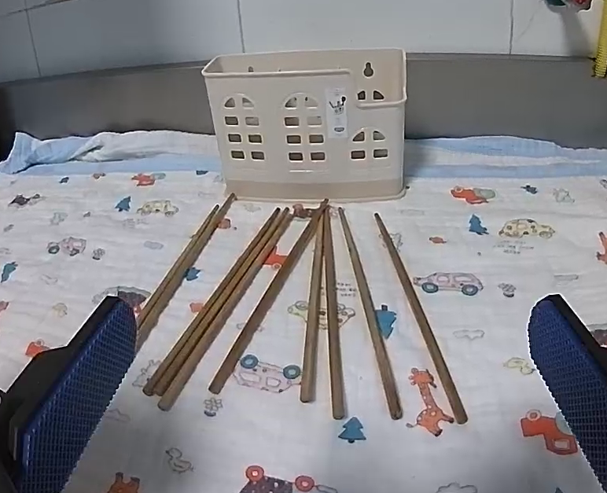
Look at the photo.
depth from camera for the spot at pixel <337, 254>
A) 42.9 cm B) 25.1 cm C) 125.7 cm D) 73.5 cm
A) 42.9 cm

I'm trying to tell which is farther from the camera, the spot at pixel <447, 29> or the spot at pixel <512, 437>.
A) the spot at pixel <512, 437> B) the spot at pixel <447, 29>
B) the spot at pixel <447, 29>

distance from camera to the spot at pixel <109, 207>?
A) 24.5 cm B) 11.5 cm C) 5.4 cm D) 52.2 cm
D) 52.2 cm

